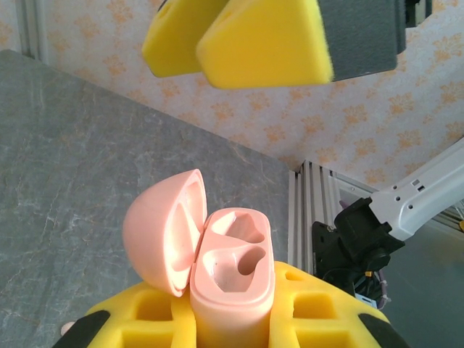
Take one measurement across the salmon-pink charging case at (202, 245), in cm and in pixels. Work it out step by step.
Real size ≈ 4.1 cm
Opposite edges: (149, 188), (267, 316)
Apparent size = √((267 - 149)² + (316 - 188)²) = 174 px
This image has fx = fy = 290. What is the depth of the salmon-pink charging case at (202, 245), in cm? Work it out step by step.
Depth = focal length × real size / apparent size = 290 × 4.1 / 174 = 6.8 cm
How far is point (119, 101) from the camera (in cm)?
64.6
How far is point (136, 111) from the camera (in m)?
0.641
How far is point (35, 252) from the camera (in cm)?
35.1
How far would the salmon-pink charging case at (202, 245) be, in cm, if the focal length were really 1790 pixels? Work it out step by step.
Depth = focal length × real size / apparent size = 1790 × 4.1 / 174 = 42.2 cm
